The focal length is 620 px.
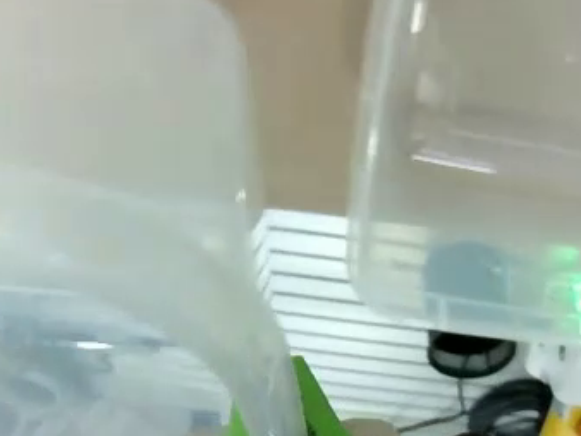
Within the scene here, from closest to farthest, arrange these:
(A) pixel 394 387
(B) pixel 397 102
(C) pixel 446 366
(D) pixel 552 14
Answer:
(D) pixel 552 14 → (B) pixel 397 102 → (C) pixel 446 366 → (A) pixel 394 387

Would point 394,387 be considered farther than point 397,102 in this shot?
Yes

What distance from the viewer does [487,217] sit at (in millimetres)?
371

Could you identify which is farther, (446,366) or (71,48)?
(446,366)

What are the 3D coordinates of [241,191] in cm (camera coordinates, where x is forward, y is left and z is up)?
(36.9, 2.9, 1.6)

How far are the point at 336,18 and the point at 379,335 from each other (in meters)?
0.443

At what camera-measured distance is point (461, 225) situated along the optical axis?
37.6cm

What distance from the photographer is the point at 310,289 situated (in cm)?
63.5

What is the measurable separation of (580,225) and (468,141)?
3.93 inches

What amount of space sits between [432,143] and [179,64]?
0.144 metres

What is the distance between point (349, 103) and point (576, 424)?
0.508 meters

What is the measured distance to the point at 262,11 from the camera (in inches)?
11.88

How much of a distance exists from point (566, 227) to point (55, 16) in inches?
12.61

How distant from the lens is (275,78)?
32.6cm

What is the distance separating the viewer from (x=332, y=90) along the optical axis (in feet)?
1.075

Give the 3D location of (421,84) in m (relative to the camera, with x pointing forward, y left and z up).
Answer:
(0.319, -0.069, 0.070)

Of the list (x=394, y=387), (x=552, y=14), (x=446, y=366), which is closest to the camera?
(x=552, y=14)

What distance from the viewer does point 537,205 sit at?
0.360m

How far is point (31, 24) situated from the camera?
29.3 centimetres

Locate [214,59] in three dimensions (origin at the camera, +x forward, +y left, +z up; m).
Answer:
(0.313, 0.039, 0.082)

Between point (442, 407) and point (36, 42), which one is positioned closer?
point (36, 42)

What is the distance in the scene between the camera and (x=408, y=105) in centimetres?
32.8
